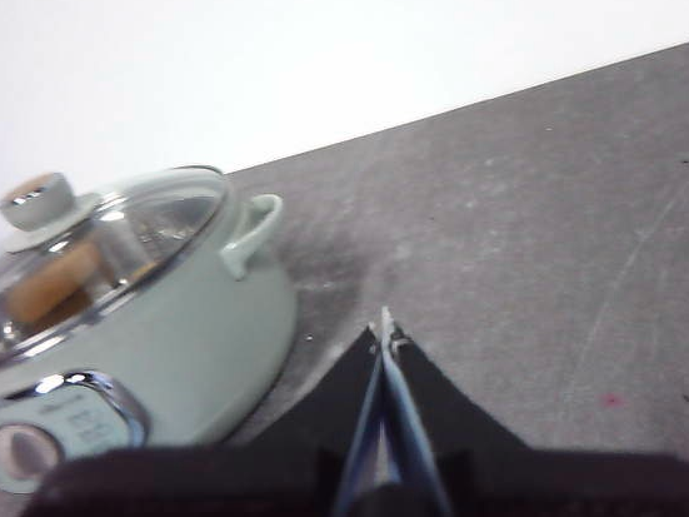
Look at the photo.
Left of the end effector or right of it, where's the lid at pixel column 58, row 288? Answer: left
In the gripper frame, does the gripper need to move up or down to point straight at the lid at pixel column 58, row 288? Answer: down
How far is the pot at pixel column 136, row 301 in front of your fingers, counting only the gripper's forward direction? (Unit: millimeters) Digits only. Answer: 171
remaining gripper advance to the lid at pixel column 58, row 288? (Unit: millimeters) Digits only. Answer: 308
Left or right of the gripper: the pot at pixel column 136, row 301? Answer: left
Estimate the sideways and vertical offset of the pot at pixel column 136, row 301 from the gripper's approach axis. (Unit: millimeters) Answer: 140 to the left, then 82 down
